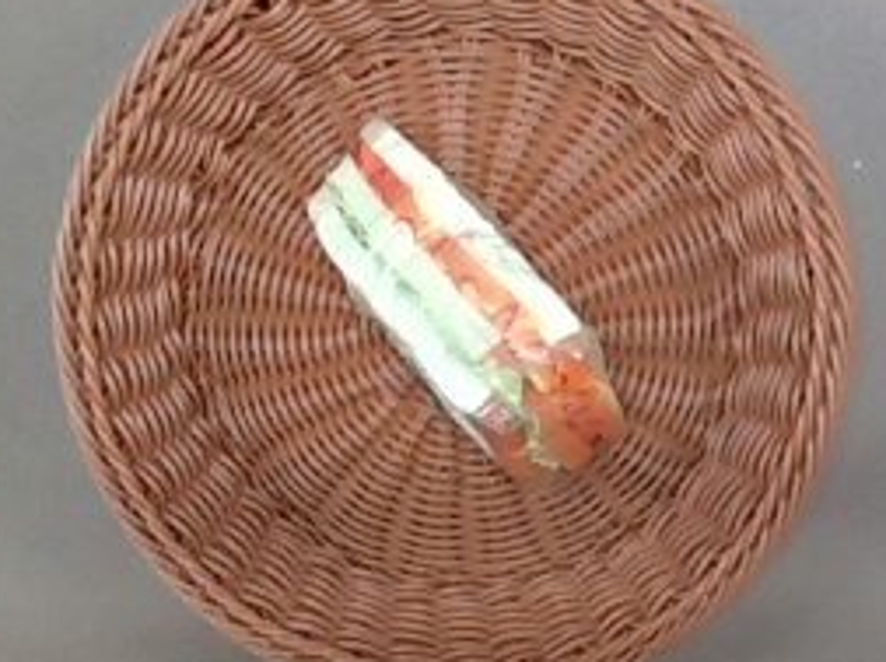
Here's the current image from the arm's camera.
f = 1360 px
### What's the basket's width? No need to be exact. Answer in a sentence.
It measures about 11 in.

